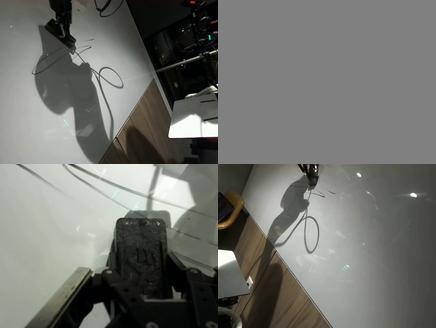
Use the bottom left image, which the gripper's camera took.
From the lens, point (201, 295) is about 0.091 m away.
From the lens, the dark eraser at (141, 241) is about 0.163 m away.
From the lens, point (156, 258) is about 0.157 m away.
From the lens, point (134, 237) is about 0.164 m away.
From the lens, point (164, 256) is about 0.158 m away.
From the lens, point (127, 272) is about 0.151 m away.
